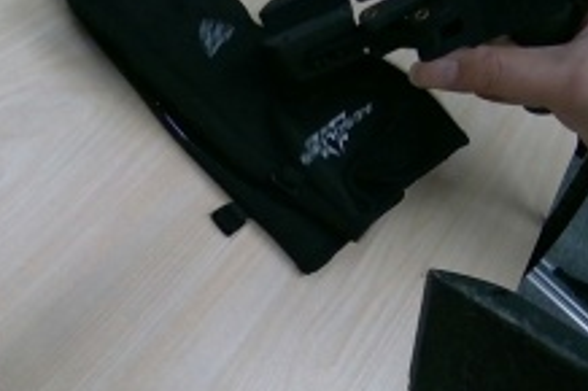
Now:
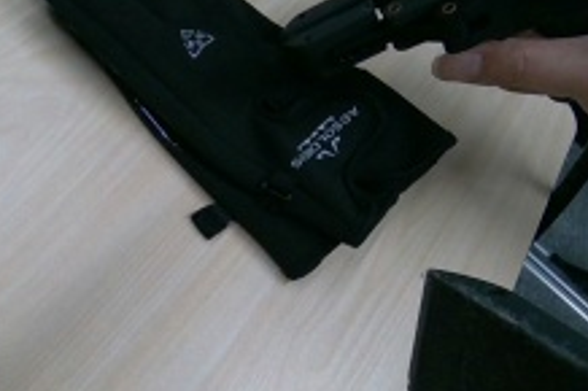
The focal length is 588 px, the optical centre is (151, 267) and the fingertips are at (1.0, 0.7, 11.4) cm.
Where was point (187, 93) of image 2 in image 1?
[206, 89]
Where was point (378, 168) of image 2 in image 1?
[382, 168]
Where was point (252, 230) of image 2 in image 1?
[268, 227]
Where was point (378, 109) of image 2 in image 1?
[393, 106]
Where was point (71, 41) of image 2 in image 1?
[94, 49]
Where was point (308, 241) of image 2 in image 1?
[321, 238]
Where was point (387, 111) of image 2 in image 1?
[401, 109]
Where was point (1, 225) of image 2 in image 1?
[27, 223]
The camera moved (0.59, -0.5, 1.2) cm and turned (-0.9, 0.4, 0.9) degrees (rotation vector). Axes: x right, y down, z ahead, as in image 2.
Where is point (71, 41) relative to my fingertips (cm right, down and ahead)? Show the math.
Same point in image 1: (94, 49)
Lens distortion: small, but the point shifts too little to triangulate reliably
Estimated depth ≈ 28.0 cm
Right of the camera = (x - centre x) * depth / focal length = (71 - 151) * 28.0 / 588 = -3.8 cm
Down from the camera = (y - centre y) * depth / focal length = (41 - 267) * 28.0 / 588 = -10.8 cm
Offset = (right, down, depth) - fingertips = (-3.8, -10.8, 28.0) - (1.0, 0.7, 11.4) = (-4.8, -11.5, 16.6) cm
Between the fingers? no
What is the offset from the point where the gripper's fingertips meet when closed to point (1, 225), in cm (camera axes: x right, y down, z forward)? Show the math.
Same point in image 1: (27, 223)
Lens distortion: small
With the camera's turn undone = (27, 223) rotated by (0.9, -0.4, -0.9) degrees = (22, 216)
Shift in x = 22 - 1 = 21 px
Pixels from centre = 22 - 151 = -129 px
Depth = (focal length * move right - pixels from centre * move ahead) / shift = (588 * 0.59 - (-129) * 1.2) / 21 = (346.92 - (-154.8)) / 21 = 501.72 / 21 = 23.9 cm
Right of the camera = (x - centre x) * depth / focal length = (1 - 151) * 23.9 / 588 = -6.1 cm
Down from the camera = (y - centre y) * depth / focal length = (225 - 267) * 23.9 / 588 = -1.7 cm
Offset = (right, down, depth) - fingertips = (-6.1, -1.7, 23.9) - (1.0, 0.7, 11.4) = (-7.1, -2.4, 12.5) cm
Between the fingers? no
